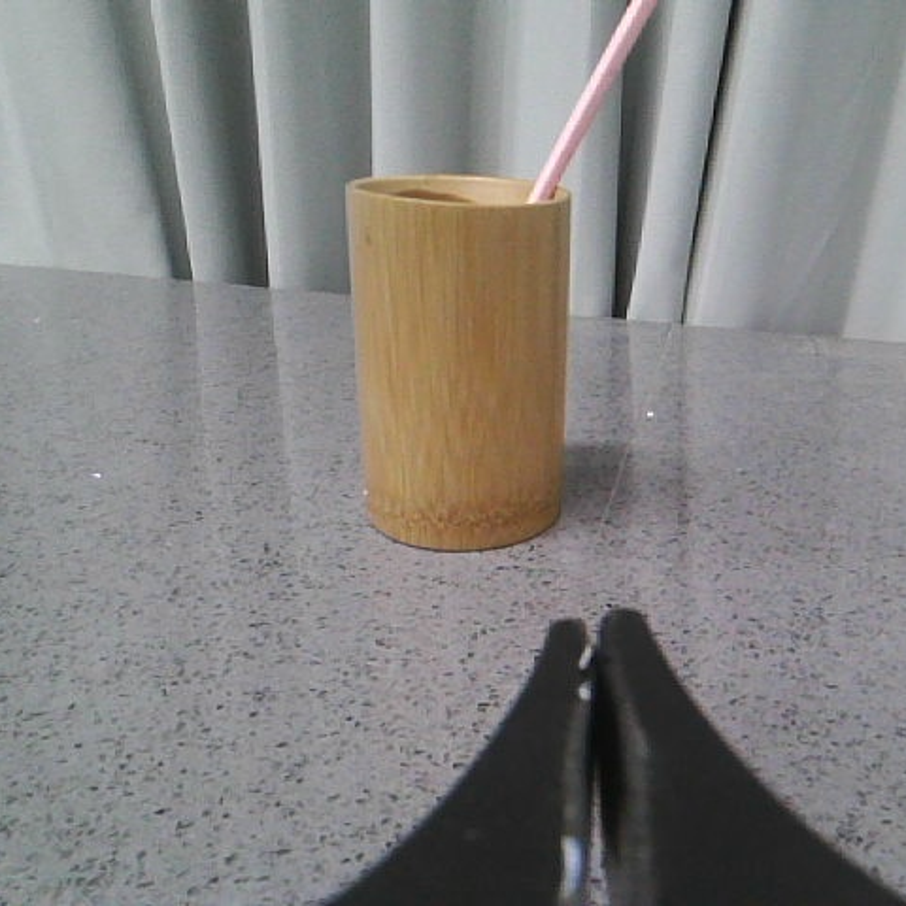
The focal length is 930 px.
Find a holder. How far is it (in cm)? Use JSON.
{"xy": [459, 359], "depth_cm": 31.7}
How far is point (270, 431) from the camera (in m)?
0.45
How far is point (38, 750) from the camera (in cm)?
24.1
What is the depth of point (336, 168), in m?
0.72
